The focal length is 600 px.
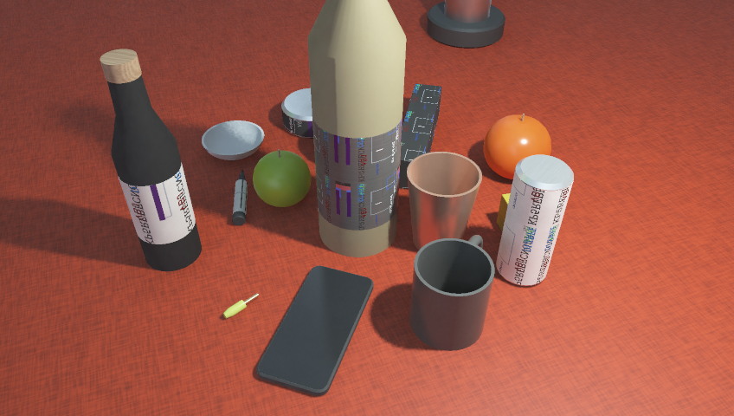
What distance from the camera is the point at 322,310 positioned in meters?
0.589

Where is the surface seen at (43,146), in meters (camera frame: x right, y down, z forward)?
(-0.435, -0.082, 0.812)

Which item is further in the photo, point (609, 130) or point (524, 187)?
point (609, 130)

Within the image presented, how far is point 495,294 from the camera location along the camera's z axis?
61.7cm

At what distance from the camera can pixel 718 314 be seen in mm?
598

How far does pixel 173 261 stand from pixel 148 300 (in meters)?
0.047

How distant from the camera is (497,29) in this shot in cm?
103.7

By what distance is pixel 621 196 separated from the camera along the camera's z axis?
73.8cm

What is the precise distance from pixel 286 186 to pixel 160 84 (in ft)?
1.277

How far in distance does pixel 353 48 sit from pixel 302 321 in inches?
10.18

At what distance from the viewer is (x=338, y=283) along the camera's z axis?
615mm

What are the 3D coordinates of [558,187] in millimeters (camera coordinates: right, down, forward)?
(171, -18, 539)

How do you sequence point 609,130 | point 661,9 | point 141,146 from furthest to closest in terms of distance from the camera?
point 661,9, point 609,130, point 141,146

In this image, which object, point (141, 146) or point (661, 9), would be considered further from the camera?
point (661, 9)

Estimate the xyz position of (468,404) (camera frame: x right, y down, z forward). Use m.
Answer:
(0.088, 0.169, 0.521)

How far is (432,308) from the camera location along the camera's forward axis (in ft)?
1.752

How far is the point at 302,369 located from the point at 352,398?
5.1 centimetres

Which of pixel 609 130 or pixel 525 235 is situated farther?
pixel 609 130

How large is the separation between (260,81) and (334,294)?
47.0 centimetres

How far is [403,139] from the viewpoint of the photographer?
2.464 feet

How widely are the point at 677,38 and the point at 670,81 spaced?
6.74 inches

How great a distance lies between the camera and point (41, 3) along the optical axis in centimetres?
118.2

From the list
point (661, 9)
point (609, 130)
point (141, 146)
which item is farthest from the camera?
point (661, 9)
